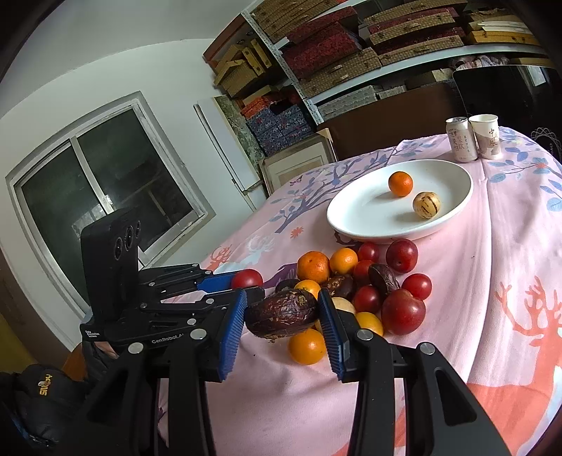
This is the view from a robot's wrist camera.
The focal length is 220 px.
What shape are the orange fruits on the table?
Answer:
The orange fruits are round, like small balls.
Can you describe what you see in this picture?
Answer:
Your black gripper fingers are around a dark, wrinkled item above a table with a pink patterned cloth, where there is a pile of red, orange and dark fruit-like items, a white bowl and another black robot arm, with a window and shelves in the background.
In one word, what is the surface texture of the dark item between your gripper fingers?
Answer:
Wrinkled
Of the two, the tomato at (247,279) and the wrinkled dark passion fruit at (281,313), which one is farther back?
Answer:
the tomato
